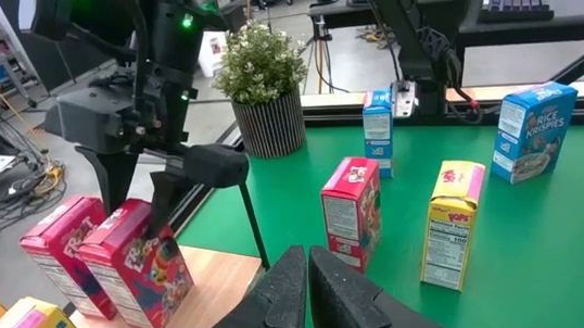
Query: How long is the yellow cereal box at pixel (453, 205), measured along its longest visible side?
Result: 0.137 metres
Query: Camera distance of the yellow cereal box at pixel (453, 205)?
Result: 0.318 metres
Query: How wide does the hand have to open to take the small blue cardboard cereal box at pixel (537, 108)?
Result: 0.086 metres
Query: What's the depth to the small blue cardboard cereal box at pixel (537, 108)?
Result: 0.432 metres
